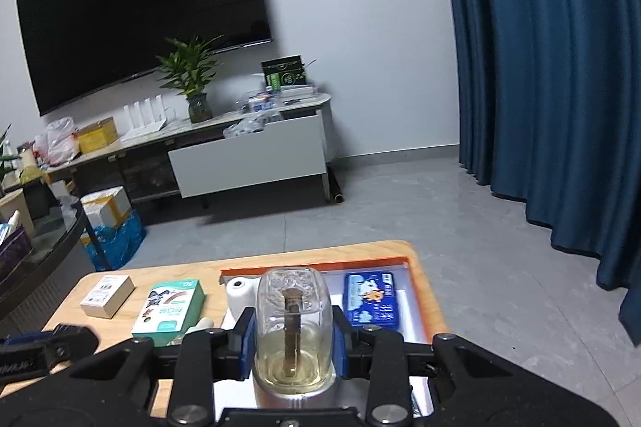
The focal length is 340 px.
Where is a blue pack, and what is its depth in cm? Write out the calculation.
Pixel: (370, 299)
Opposite edges: (343, 300), (396, 300)
Apparent span = 396 − 343 = 53 px
True span ≈ 5.5 cm
Depth = focal length × true span / apparent span = 340 × 5.5 / 53 = 35.3 cm
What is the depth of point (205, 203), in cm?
165.5
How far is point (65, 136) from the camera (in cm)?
139.6
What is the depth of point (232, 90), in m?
1.557
